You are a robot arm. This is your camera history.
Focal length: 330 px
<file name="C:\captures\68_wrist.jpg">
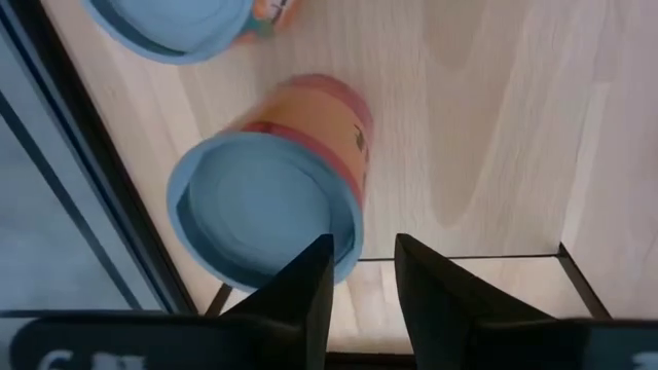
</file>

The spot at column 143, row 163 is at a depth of 254 mm.
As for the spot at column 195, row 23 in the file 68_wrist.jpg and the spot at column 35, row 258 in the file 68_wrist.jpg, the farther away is the spot at column 35, row 258 in the file 68_wrist.jpg.
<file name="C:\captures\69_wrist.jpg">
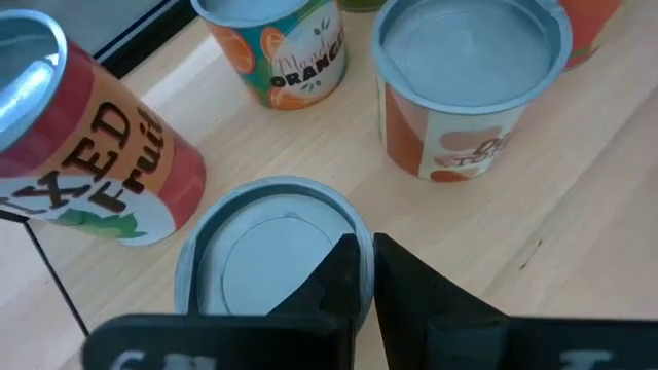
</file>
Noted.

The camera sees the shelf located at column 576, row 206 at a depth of 184 mm.
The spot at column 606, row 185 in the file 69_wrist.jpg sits 186 mm from the camera.
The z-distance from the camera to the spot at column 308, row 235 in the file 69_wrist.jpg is 114 mm.
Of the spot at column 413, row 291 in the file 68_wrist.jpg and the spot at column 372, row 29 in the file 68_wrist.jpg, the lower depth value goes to the spot at column 413, row 291 in the file 68_wrist.jpg.
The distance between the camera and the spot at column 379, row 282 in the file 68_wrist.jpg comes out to 267 mm.
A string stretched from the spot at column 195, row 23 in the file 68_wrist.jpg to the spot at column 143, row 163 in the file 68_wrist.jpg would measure 179 mm.
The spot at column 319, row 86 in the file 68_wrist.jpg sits 155 mm from the camera.
